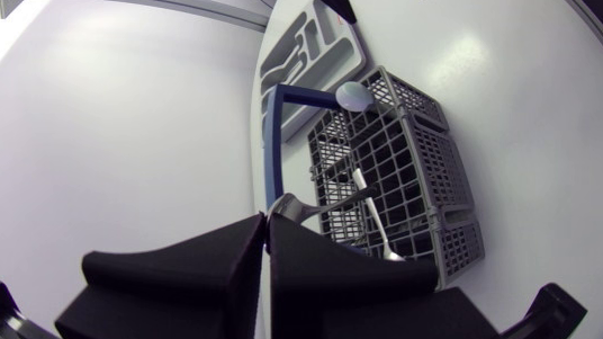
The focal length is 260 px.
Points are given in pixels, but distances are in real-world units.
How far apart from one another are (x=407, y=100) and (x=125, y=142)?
0.79 m

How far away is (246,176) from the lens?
0.85 meters

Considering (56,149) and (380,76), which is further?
(56,149)

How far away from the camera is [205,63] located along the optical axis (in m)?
0.98

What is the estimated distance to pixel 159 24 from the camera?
3.079ft

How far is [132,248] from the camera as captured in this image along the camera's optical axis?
1.838ft

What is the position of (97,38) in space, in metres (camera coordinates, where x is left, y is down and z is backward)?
(0.870, -0.558, -0.728)

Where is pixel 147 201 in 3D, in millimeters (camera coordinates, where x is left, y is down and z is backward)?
(441, 99, -641)

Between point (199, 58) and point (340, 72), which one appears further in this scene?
point (199, 58)

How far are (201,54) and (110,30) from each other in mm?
470

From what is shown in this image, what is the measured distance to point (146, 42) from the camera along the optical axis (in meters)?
0.86

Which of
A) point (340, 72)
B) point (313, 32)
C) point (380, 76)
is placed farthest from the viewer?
point (313, 32)

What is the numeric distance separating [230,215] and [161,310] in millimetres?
758

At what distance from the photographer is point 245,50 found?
1.15 meters

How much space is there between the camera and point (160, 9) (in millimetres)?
982

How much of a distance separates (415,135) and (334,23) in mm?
415

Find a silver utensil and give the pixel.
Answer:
(295, 204)

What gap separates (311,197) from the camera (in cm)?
53.7
